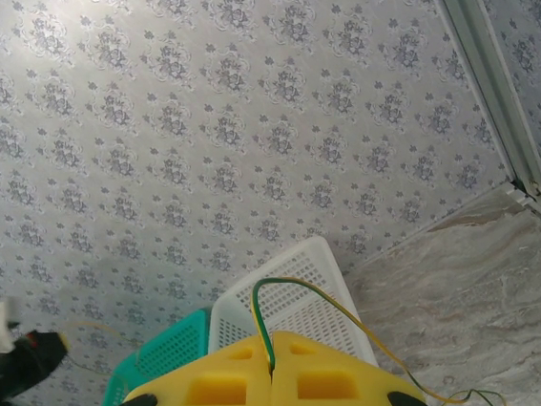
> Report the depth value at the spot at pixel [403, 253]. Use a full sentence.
The depth of the spot at pixel [403, 253] is 67.8 centimeters.
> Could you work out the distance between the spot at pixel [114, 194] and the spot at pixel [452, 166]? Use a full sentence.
Between the spot at pixel [114, 194] and the spot at pixel [452, 166], the distance is 59.3 centimeters.
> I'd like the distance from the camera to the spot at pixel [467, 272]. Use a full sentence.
The spot at pixel [467, 272] lies at roughly 56.9 centimeters from the camera.
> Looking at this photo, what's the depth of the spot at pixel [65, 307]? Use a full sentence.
The z-distance from the camera to the spot at pixel [65, 307] is 75.0 centimeters.
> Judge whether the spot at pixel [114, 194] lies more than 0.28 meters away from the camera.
Yes.
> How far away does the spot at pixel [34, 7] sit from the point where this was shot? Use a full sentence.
The distance between the lens and the spot at pixel [34, 7] is 50.0 centimeters.
